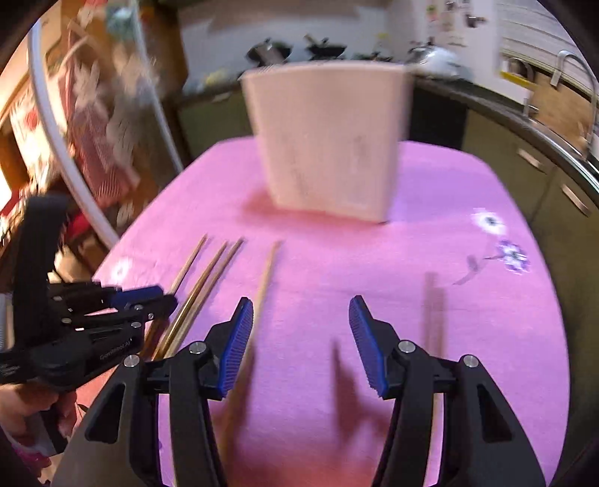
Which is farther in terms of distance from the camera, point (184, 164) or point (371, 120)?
point (184, 164)

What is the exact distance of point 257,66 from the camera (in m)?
1.21

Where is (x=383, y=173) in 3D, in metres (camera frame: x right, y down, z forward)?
(0.075, -0.065, 0.186)

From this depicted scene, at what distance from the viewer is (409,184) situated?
0.28m

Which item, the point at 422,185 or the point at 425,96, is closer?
the point at 422,185

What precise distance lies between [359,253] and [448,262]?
9.1cm

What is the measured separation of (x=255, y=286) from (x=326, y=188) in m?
0.12

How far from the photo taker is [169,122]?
3.550ft

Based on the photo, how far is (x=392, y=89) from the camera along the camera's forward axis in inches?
5.00

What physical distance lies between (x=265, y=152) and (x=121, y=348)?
20.6 centimetres

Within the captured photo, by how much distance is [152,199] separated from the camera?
91.3cm

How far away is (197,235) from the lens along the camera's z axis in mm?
255

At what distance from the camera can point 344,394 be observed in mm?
129

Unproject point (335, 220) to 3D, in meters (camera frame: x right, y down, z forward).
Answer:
(0.040, -0.029, 0.243)

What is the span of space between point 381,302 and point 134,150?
3.542 feet

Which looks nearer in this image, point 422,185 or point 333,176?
point 333,176

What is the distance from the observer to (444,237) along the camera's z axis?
0.21 m
